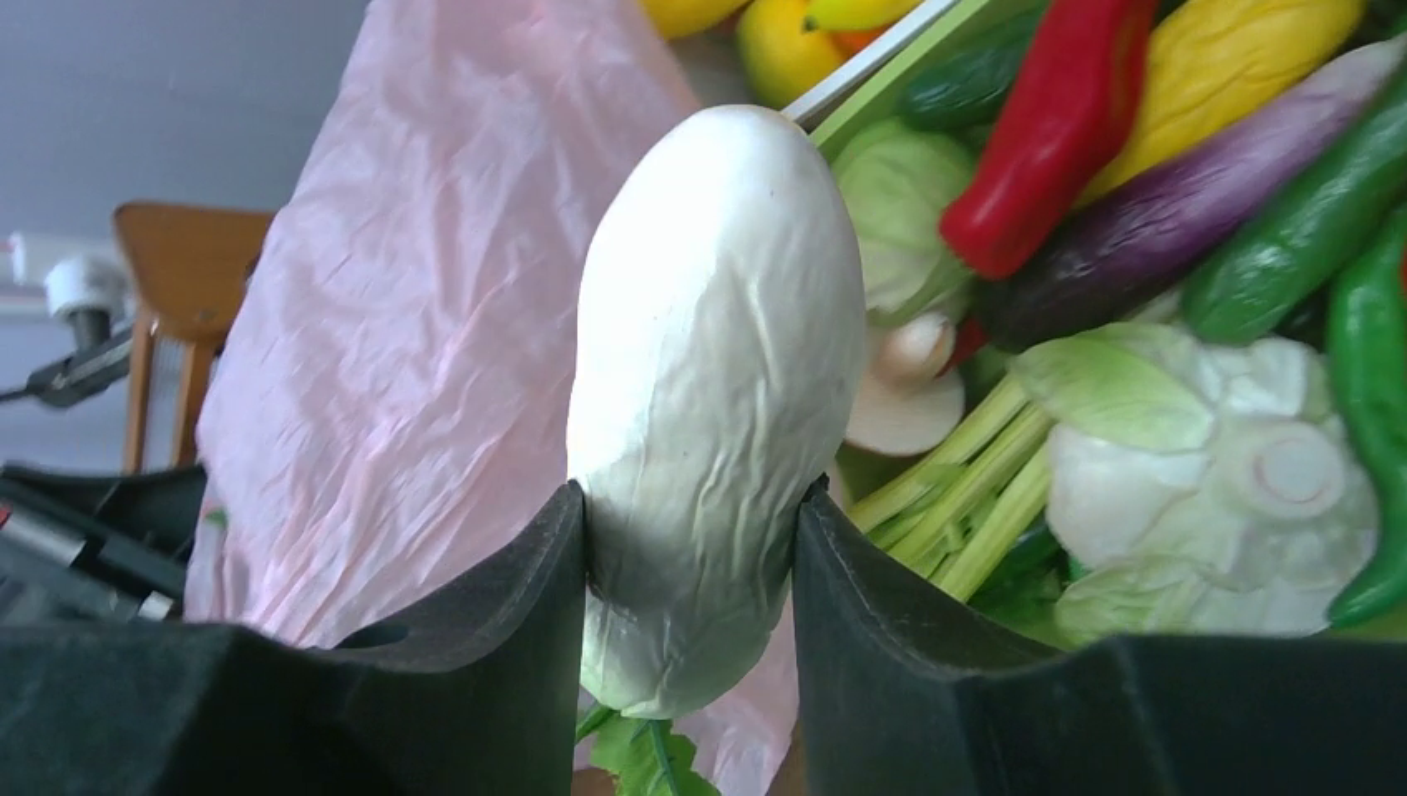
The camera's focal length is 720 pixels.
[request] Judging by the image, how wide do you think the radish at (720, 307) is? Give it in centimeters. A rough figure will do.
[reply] 5 cm
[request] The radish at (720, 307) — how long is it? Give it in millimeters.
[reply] 111 mm
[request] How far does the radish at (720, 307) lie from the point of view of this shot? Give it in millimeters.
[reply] 109 mm
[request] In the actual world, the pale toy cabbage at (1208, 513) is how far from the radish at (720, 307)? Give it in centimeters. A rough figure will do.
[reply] 21 cm
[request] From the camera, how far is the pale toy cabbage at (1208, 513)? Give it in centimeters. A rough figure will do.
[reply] 23 cm
